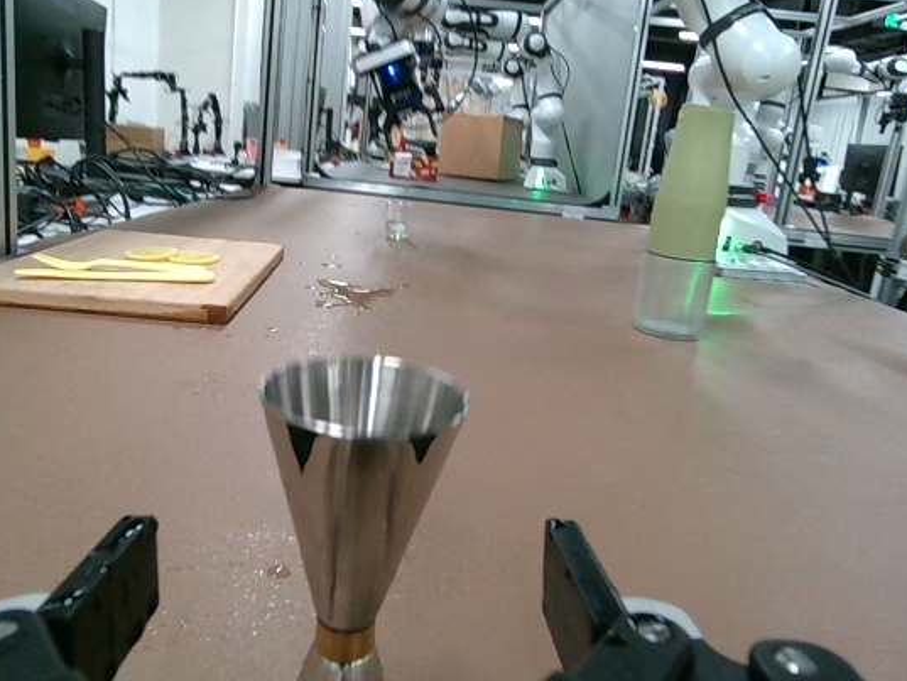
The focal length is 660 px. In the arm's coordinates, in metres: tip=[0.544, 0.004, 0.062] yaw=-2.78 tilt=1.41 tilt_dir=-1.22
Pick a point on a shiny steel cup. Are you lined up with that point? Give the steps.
Shiny steel cup: pixel (379, 462)
Spot straight below the gripper: (353, 530)
Offset right in the image ≈ 0.004 m
Offset up in the image ≈ -0.023 m, after correcting for the viewing angle (in raw pixels, the point is above the landing spot)
Image right, in the arm's axes = (cos(yaw), sin(yaw)) = (cos(-2.78), sin(-2.78)) = (-0.935, -0.354)
Image up, in the arm's axes = (-sin(yaw), cos(yaw)) = (0.354, -0.935)
Move = offset right · image right + offset up · image up = 0.004 · (-0.935, -0.354) + (-0.023) · (0.354, -0.935) = (-0.012, 0.020) m
New position = tip + move = (0.544, 0.004) + (-0.012, 0.020) = (0.532, 0.024) m
Distance to move = √((-0.012)² + 0.020²) = 0.023 m
Lined up (within 0.02 m)? 0.023 ≥ 0.02, so no
